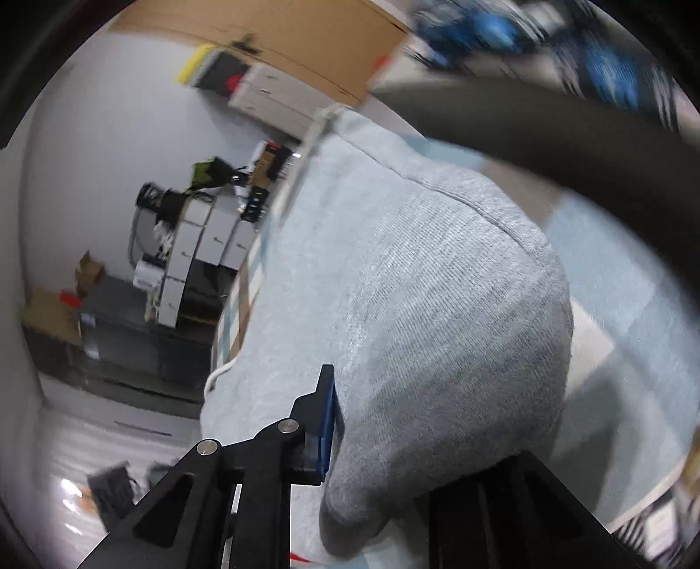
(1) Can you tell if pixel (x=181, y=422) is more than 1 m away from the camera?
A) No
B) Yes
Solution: B
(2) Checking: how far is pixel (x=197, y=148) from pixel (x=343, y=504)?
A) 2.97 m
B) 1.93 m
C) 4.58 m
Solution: B
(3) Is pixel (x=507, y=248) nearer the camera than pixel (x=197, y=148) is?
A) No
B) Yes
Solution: B
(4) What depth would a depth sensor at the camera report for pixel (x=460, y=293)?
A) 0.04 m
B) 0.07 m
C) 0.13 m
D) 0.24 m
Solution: B
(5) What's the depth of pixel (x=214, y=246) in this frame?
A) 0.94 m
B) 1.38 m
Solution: B
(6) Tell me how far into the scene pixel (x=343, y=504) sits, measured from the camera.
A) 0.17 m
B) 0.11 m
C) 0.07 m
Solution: C
